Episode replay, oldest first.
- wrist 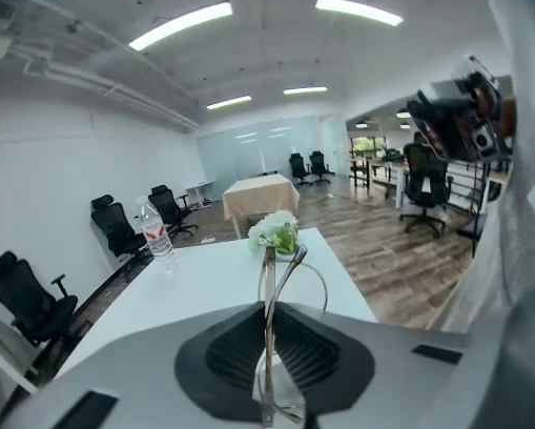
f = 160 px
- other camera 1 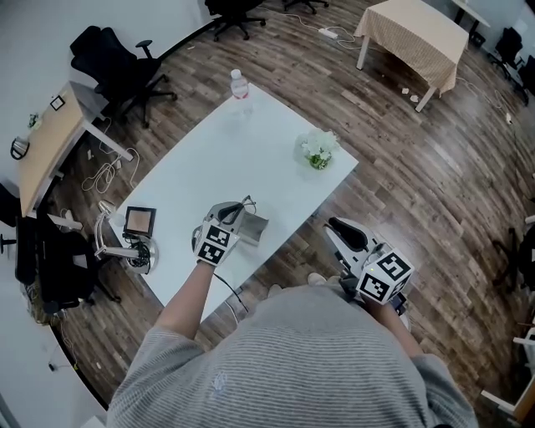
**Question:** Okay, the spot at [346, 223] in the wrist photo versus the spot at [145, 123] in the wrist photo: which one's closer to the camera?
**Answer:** The spot at [346, 223] in the wrist photo is closest.

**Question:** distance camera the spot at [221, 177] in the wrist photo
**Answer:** Maybe 552 centimetres.

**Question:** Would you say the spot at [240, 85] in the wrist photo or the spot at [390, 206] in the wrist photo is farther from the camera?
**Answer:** the spot at [240, 85] in the wrist photo

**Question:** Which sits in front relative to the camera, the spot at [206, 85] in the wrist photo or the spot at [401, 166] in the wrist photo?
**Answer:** Pretty sure it's the spot at [401, 166] in the wrist photo.

